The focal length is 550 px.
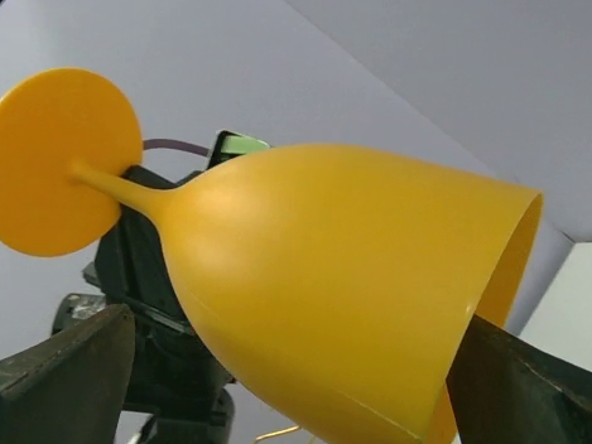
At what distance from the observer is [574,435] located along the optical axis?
7.8 cm

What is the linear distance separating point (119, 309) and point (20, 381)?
0.168 feet

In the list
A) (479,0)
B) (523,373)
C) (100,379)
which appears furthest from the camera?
(479,0)

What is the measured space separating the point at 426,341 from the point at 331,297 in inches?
0.86

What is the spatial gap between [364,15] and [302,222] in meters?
0.713

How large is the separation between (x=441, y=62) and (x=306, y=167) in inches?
26.85

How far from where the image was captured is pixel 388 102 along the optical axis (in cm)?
89.0

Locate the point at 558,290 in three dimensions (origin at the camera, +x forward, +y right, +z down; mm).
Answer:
(897, 435, 114)

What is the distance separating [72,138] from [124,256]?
0.077 metres

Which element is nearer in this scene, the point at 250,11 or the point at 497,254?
the point at 497,254

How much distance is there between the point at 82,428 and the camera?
0.364 feet

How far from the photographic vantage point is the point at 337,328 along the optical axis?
11.4cm

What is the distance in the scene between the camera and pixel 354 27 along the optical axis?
0.808 m

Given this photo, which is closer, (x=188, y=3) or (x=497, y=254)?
(x=497, y=254)

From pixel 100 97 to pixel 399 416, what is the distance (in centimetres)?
17.0

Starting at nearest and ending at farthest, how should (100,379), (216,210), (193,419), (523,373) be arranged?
(523,373)
(100,379)
(216,210)
(193,419)

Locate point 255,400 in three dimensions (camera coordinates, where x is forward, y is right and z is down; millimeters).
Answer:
(816, -61, 270)

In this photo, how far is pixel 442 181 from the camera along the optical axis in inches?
5.00

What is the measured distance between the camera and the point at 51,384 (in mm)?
96

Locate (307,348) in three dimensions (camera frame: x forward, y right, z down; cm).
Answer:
(11.8, 0.2, 2.8)

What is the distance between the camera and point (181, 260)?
147 millimetres

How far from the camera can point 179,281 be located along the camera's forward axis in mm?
148

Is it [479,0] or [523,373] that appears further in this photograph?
[479,0]
